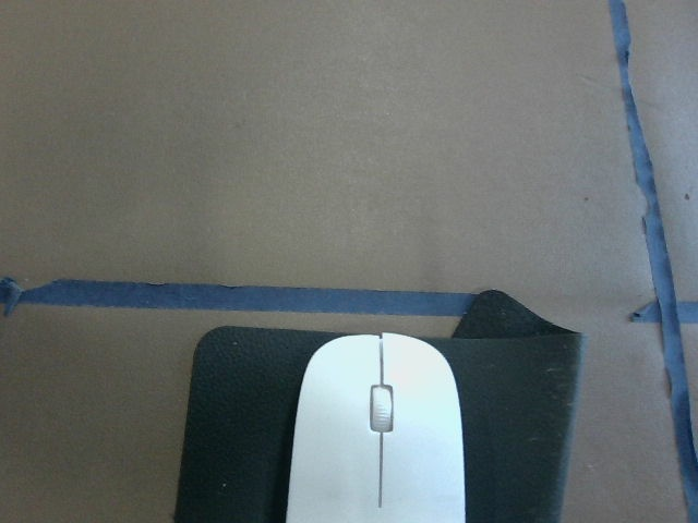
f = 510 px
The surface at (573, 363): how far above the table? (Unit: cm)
approximately 2 cm
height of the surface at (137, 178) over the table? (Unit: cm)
approximately 0 cm
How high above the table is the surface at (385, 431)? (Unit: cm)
approximately 3 cm
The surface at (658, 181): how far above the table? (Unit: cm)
approximately 0 cm
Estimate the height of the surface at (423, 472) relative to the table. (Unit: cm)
approximately 3 cm
